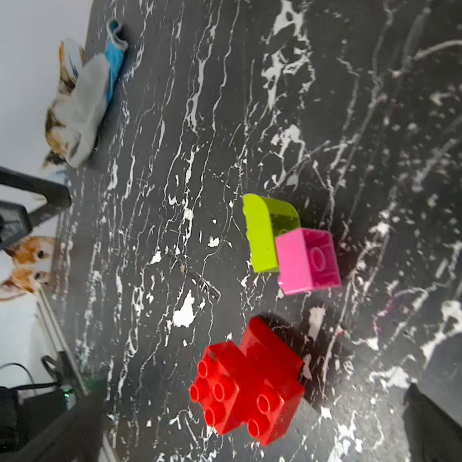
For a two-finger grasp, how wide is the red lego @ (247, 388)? Roughly 5.9cm.
